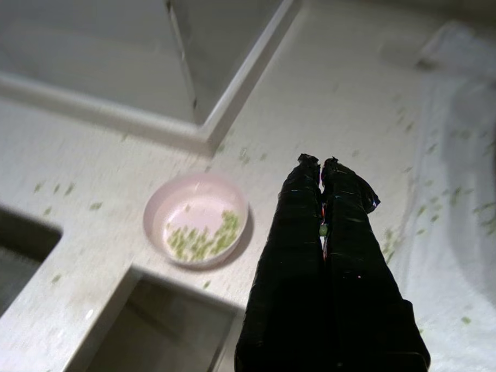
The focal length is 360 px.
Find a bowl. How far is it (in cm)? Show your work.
Position in the image: (196, 211)
Edge pixels: (163, 252), (232, 183)
Size in the image = sqrt((232 - 163)^2 + (252 - 183)^2) = 98 px
Actual size: about 12.3 cm
Distance from the camera = focal length * actual size / size in the image = 360 * 12.3 / 98 = 45.2 cm
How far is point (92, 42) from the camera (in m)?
0.417
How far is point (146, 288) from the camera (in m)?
0.505
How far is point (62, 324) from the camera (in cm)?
39.8
